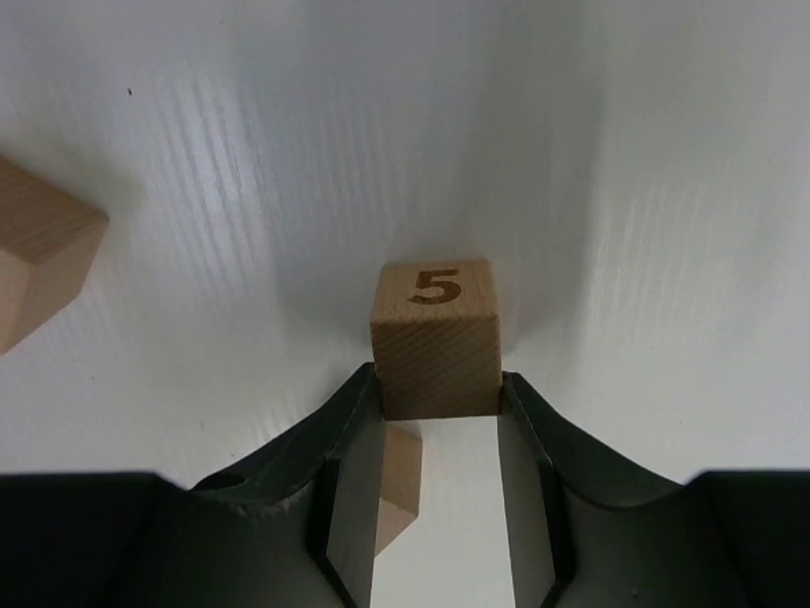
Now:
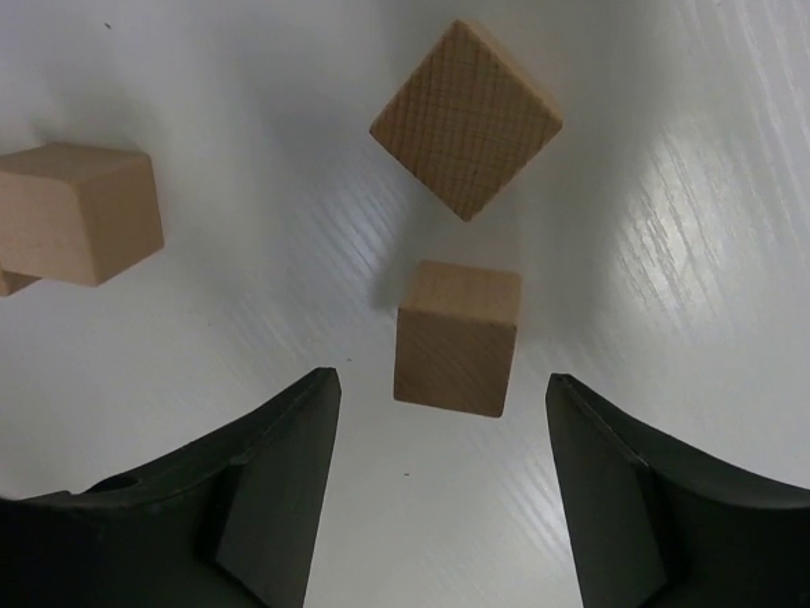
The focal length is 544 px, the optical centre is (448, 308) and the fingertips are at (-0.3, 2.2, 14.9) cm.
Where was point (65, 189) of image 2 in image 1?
[19, 267]
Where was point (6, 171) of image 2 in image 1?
out of view
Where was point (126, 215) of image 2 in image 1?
[60, 280]
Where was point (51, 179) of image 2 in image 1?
[8, 254]
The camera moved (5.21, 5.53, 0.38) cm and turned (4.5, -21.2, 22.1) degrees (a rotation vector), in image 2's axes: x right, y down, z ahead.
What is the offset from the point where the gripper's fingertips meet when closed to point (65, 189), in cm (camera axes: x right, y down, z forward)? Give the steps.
Match in image 1: (19, 267)
Lens distortion: small
Corrected for the turn = (19, 267) rotated by (-4.5, 21.2, -22.1) degrees = (296, 414)
Disparity in x = 296 - 65 = 231 px
Pixels from centre = 296 - 448 = -152 px
Depth = (focal length · move right - pixels from centre · move ahead) / disparity = (544 · 5.21 - (-152) · 0.38) / 231 = (2834.24 - (-57.76)) / 231 = 2892 / 231 = 12.5 cm
Right of the camera = (x - centre x) · depth / focal length = (65 - 448) · 12.5 / 544 = -8.8 cm
Down from the camera = (y - centre y) · depth / focal length = (189 - 308) · 12.5 / 544 = -2.7 cm
Offset = (right, down, depth) - fingertips = (-8.8, -2.7, 12.5) - (-0.3, 2.2, 14.9) = (-8.5, -4.9, -2.4) cm
Would closing now pinch that exact spot? no
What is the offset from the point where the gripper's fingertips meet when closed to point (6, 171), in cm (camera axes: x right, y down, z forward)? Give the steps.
Match in image 1: out of view, so can't triangulate
Depth ≈ 13.4 cm
Right of the camera ≈ -11.1 cm
Down from the camera ≈ -3.4 cm
Offset = (right, down, depth) - fingertips = (-11.1, -3.4, 13.4) - (-0.3, 2.2, 14.9) = (-10.8, -5.6, -1.5) cm
Would closing now pinch that exact spot? no
